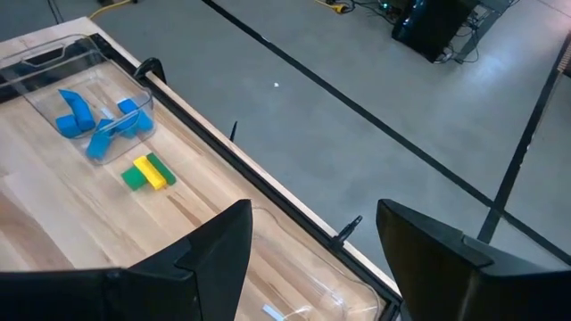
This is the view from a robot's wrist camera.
From the camera's point of view, how much farther is point (367,23) than point (363,212) in feet?
=> Depth difference is 3.7 feet.
Tell me which of point (192,260) and point (208,96) sits nearer to the lens.
=> Point (192,260) is closest.
What depth does the camera see point (113,53) at in feet?
=> 2.4 feet from the camera.
Is point (222,61) nearer the camera than point (474,68), or is it the reverse?
=> The closer one is point (222,61).
Q: distance between point (363,212) and point (208,96) in feet?
=> Straight line: 4.0 feet.
How long would a straight line from point (192,260) to point (474,68) be in feet?
=> My estimate is 10.6 feet.
